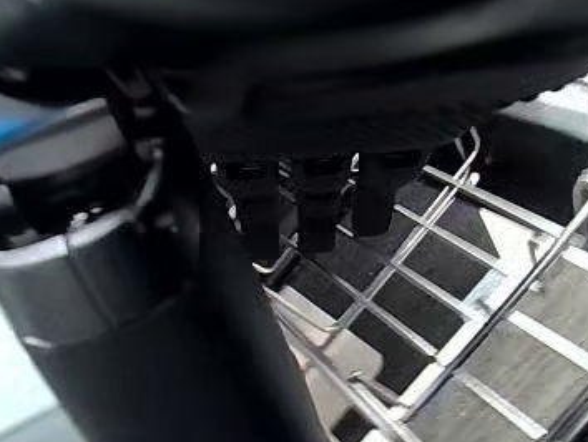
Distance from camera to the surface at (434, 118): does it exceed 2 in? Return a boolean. true
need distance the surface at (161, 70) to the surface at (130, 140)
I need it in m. Close to 0.008 m.
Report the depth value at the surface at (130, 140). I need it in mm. Somewhere near 52 mm.
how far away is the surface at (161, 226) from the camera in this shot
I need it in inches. 2.1 in or so.
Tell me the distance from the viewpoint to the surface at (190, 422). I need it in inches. The surface at (190, 422) sits about 2.3 in away.
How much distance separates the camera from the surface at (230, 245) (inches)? About 2.4 in.
